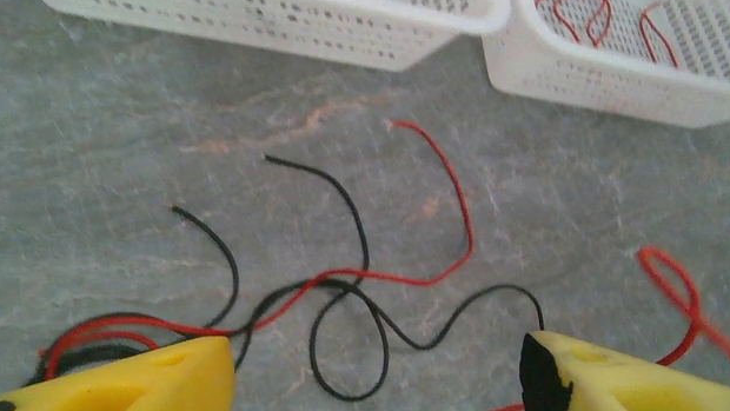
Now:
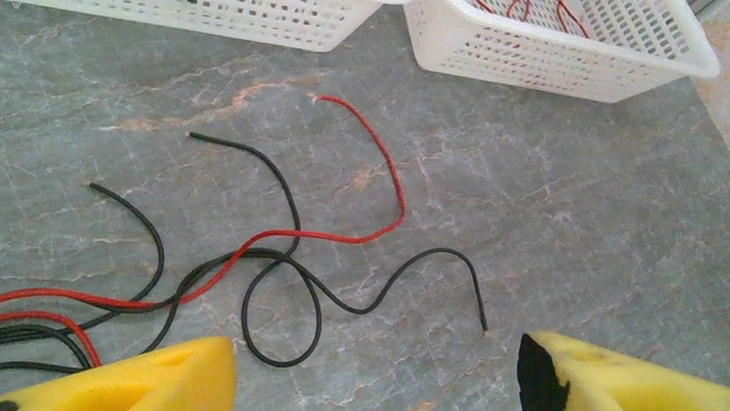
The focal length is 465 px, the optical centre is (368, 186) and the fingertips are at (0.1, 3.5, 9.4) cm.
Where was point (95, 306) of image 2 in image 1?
[173, 330]
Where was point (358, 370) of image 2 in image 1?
[420, 406]
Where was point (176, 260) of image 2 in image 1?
[249, 286]
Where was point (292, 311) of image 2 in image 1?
[358, 342]
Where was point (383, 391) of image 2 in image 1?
out of view
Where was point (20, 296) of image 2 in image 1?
[108, 316]
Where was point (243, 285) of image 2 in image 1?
[312, 314]
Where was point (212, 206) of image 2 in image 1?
[285, 231]
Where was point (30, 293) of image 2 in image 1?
[116, 315]
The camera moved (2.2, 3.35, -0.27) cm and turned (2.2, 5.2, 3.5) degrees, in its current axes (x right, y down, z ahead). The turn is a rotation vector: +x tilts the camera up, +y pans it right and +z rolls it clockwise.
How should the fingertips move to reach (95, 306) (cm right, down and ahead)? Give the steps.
In image 1: (173, 330)
Lens distortion: small
With the camera's turn undone = (173, 330) rotated by (-2.2, -5.2, -3.5) degrees = (129, 370)
Parallax in y = 370 - 306 = 64 px
Pixels from centre = 370 - 186 = 184 px
Depth = (focal length * move down - pixels from centre * move ahead) / parallax = (465 * 3.35 - 184 * (-0.27)) / 64 = (1557.75 - (-49.68)) / 64 = 1607.43 / 64 = 25.1 cm
Right of the camera: about -14.9 cm
Down from the camera: about 6.6 cm
From the fingertips = (right, down, depth) - fingertips = (-14.9, 6.6, 25.1) - (0.1, 3.5, 9.4) = (-15.0, 3.1, 15.7) cm
If I closed now, would that point be between the fingertips? no
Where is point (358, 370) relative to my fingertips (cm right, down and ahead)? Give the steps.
In image 1: (420, 406)
Lens distortion: small
With the camera's turn undone = (420, 406) rotated by (-2.2, -5.2, -3.5) degrees = (392, 424)
Parallax in y = 424 - 370 = 54 px
Pixels from centre = 424 - 186 = 238 px
Depth = (focal length * move down - pixels from centre * move ahead) / parallax = (465 * 3.35 - 238 * (-0.27)) / 54 = (1557.75 - (-64.26)) / 54 = 1622.01 / 54 = 30.0 cm
Right of the camera = (x - centre x) * depth / focal length = (358 - 368) * 30.0 / 465 = -0.6 cm
Down from the camera = (y - centre y) * depth / focal length = (370 - 186) * 30.0 / 465 = 11.9 cm
From the fingertips = (right, down, depth) - fingertips = (-0.6, 11.9, 30.0) - (0.1, 3.5, 9.4) = (-0.7, 8.4, 20.6) cm
If I closed now, would that point be between the fingertips? no
